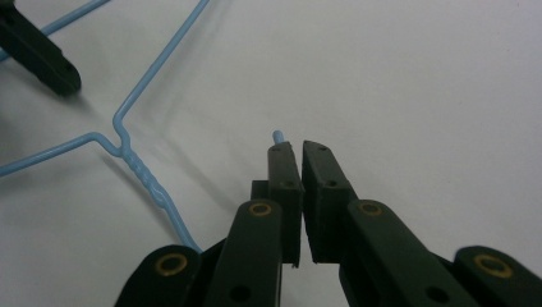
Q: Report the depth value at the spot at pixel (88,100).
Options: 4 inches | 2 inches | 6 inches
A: 6 inches
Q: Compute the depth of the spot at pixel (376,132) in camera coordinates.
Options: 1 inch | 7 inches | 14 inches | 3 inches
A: 7 inches
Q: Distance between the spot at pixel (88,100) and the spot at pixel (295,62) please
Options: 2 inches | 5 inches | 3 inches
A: 5 inches
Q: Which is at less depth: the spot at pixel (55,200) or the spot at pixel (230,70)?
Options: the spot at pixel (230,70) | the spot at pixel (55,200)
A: the spot at pixel (55,200)
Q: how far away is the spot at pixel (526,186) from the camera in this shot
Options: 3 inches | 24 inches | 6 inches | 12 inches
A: 6 inches
